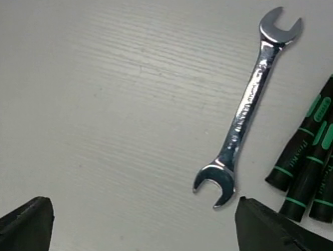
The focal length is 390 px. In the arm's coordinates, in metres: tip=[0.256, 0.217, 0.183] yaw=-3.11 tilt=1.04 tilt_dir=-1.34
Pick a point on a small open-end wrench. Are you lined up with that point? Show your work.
Small open-end wrench: pixel (245, 108)
Going straight down, the gripper lands at: (215, 208)
Gap right in the image: about 0.027 m
Gap up in the image: about 0.080 m
Image right, in the arm's axes = (cos(yaw), sin(yaw)) = (cos(-3.11), sin(-3.11)) = (-1.000, -0.032)
Image up, in the arm's axes = (-sin(yaw), cos(yaw)) = (0.032, -1.000)
Move = gap right * image right + gap up * image up = 0.027 * (-1.000, -0.032) + 0.080 * (0.032, -1.000) = (-0.024, -0.081) m
Goal = tip + move = (0.256, 0.217) + (-0.024, -0.081) = (0.232, 0.136) m
Distance to move = sqrt((-0.024)^2 + (-0.081)^2) = 0.084 m
Lined up (within 0.02 m)? 0.084 >= 0.02, so no
